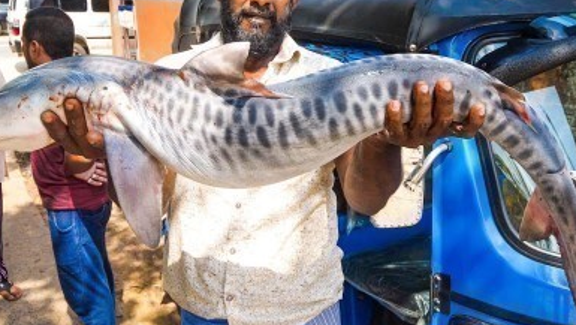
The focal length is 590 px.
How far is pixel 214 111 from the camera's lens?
180 cm

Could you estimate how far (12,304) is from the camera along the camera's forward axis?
4.98m

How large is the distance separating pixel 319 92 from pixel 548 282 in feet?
3.39

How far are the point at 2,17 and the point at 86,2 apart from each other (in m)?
10.8

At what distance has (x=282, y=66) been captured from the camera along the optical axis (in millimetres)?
2208

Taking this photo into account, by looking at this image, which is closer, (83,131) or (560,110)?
(83,131)

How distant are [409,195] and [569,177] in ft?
2.24

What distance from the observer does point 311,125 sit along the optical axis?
5.64 ft

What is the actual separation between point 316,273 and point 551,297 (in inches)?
31.3

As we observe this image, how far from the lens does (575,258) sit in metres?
1.76

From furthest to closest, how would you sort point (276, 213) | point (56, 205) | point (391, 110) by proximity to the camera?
point (56, 205)
point (276, 213)
point (391, 110)

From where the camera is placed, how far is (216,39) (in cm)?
227

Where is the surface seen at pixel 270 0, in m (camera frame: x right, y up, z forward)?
(-0.06, 0.58, 2.16)

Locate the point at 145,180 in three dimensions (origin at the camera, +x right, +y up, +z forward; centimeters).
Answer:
(-42, -5, 178)

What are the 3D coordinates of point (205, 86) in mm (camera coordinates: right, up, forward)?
(-249, 232, 1814)

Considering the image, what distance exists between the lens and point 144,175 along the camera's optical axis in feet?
5.87

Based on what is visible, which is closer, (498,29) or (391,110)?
(391,110)

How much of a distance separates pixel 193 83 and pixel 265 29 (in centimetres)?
45

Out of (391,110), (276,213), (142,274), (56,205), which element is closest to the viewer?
(391,110)

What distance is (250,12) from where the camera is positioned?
7.00 ft

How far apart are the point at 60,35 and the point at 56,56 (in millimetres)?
135

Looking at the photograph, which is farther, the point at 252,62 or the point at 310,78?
the point at 252,62

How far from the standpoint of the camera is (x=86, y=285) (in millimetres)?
3572
